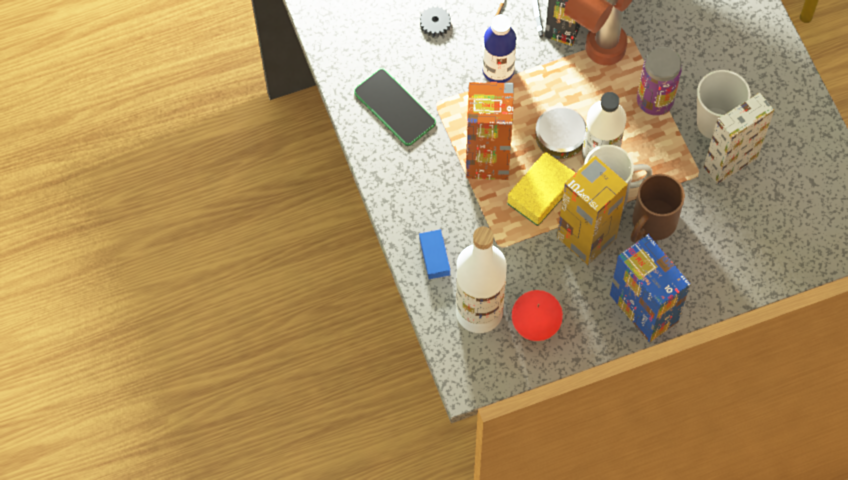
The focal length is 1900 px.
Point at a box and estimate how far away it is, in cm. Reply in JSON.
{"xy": [489, 130], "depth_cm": 299.9}
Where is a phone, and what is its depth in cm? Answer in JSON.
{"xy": [395, 107], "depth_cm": 321.2}
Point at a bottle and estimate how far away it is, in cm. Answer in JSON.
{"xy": [499, 51], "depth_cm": 313.4}
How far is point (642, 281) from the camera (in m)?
2.915
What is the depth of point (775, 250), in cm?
311.0
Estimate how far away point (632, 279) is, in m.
2.939
